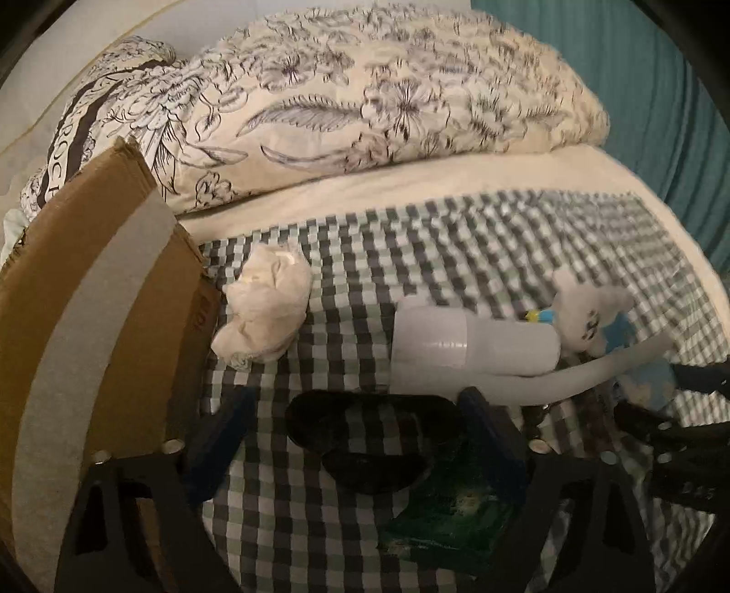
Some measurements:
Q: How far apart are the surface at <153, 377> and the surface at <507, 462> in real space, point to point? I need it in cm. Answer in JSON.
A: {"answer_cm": 15.6}
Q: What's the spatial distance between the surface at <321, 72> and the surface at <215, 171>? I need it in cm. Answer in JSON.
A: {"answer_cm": 16.5}
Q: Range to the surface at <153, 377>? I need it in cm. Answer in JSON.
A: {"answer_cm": 11.5}
